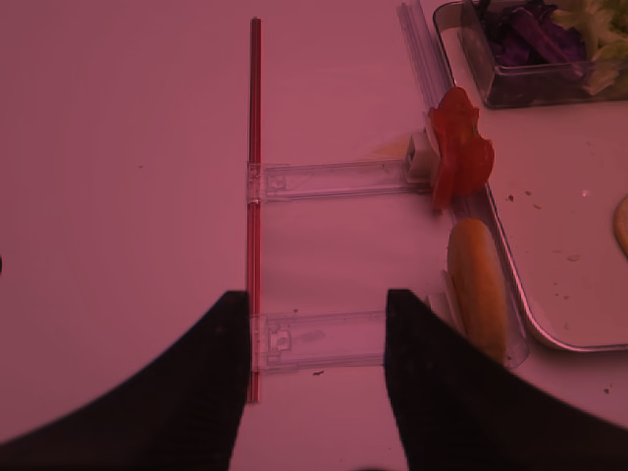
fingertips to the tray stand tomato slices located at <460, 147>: 27.9 centimeters
